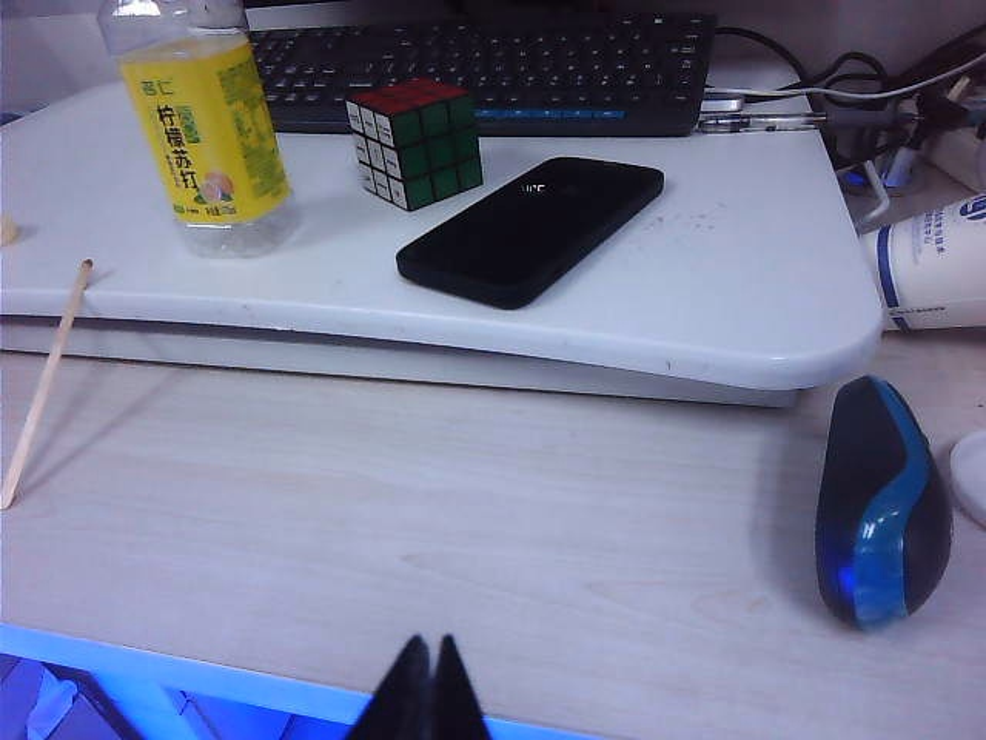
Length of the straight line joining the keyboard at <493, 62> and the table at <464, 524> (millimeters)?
It's about 407 millimeters.
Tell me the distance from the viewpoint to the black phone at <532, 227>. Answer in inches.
I'd say 14.7 inches.
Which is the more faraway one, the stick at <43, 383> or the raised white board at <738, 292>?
That would be the stick.
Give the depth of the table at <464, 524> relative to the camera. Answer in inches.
It's about 11.9 inches away.
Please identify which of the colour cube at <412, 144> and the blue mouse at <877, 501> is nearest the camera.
Going with the blue mouse.
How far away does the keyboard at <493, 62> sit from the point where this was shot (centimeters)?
56.3 centimeters or so.
